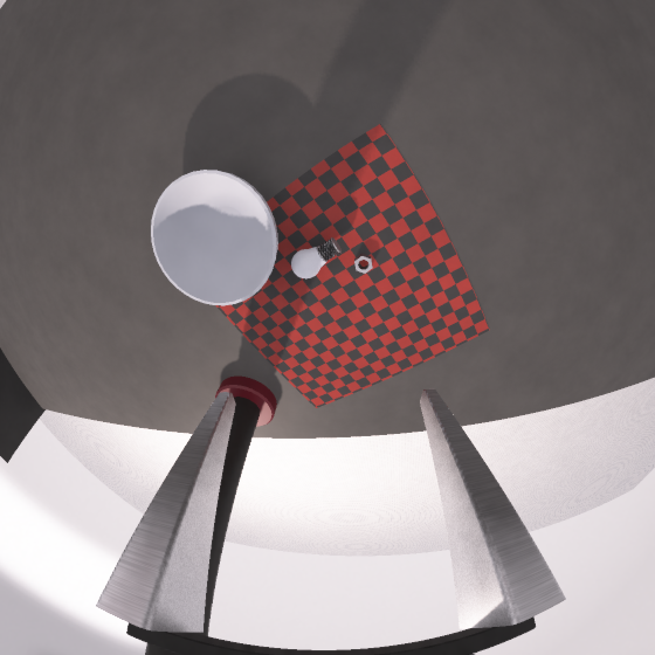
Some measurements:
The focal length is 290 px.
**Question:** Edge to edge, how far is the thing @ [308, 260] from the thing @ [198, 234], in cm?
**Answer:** 1.8cm

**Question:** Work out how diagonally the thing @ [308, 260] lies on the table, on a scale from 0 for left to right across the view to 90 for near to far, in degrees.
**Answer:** 34 deg

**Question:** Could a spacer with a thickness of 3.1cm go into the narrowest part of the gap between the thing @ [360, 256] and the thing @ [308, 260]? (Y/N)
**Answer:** N

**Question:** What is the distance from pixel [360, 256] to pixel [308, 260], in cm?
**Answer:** 5.0cm

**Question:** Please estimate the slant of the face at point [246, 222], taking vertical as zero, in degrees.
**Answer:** 88 deg

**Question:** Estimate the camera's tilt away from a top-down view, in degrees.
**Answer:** 34 deg

